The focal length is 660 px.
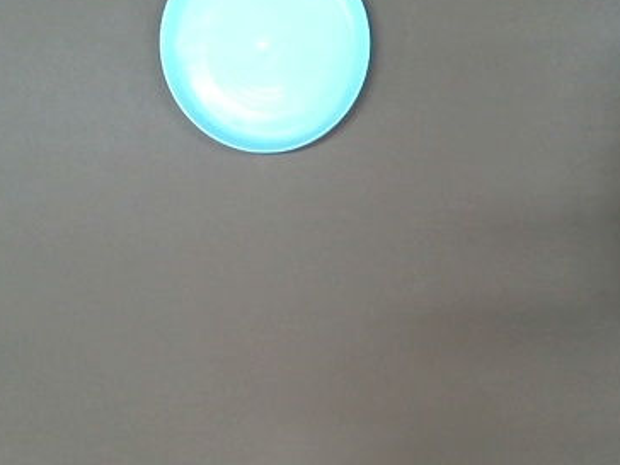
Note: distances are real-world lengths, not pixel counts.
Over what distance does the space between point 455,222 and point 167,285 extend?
0.922 feet

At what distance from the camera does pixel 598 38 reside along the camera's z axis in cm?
58.4

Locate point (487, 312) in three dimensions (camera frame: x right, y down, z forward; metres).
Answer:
(0.170, 0.077, 0.622)

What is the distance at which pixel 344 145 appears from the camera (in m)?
0.613

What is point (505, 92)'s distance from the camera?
1.955ft

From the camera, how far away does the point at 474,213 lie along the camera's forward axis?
0.612m

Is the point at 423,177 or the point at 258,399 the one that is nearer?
the point at 423,177

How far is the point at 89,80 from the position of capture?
0.623 meters

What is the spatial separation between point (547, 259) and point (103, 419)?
0.466m

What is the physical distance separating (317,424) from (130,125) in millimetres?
340

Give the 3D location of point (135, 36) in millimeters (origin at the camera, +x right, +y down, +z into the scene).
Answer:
(-158, -177, 615)

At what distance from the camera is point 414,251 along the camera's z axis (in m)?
0.620

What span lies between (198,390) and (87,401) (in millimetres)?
114

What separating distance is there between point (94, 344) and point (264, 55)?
0.324 metres

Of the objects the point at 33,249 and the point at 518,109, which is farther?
the point at 33,249

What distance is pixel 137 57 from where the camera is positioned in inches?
24.30

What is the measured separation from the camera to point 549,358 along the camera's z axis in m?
0.623

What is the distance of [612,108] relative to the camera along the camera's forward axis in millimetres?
590

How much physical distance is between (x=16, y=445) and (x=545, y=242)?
567mm

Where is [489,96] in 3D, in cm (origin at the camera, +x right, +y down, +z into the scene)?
(16.3, -12.3, 59.8)
